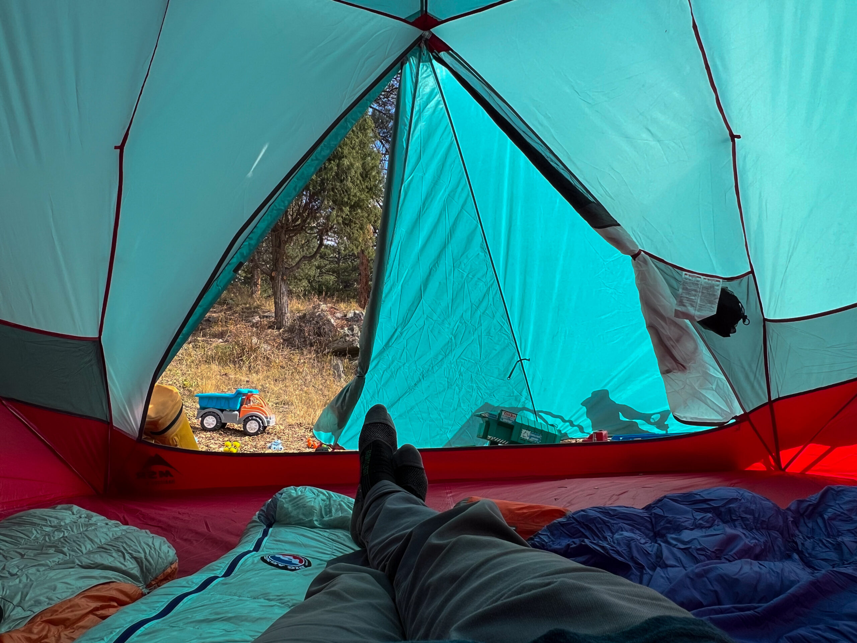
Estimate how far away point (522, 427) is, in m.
2.699
